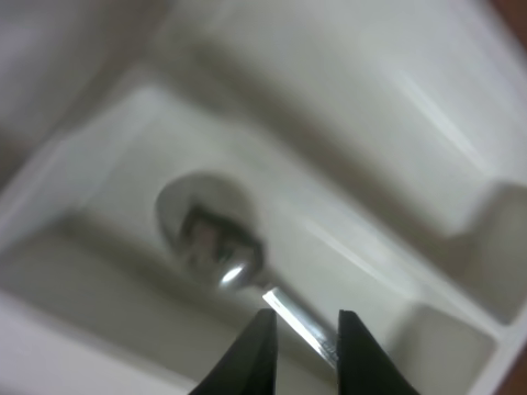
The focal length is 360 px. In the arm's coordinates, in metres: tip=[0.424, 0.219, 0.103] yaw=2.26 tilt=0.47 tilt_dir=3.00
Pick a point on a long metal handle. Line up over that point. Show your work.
Long metal handle: pixel (317, 335)
Where the gripper would land: (234, 239)
Gap right in the image: about 0.050 m
Gap up in the image: about -0.064 m
Image right, in the arm's axes = (cos(yaw), sin(yaw)) = (cos(2.26), sin(2.26)) = (-0.636, 0.772)
Image up, in the arm's axes = (-sin(yaw), cos(yaw)) = (-0.772, -0.636)
Move = gap right * image right + gap up * image up = 0.050 * (-0.636, 0.772) + (-0.064) * (-0.772, -0.636) = (0.018, 0.079) m
New position = tip + move = (0.424, 0.219) + (0.018, 0.079) = (0.442, 0.298) m
Length of the move = sqrt(0.018^2 + 0.079^2) = 0.081 m
Lined up to begin with (within 0.02 m)? 0.081 >= 0.02, so no
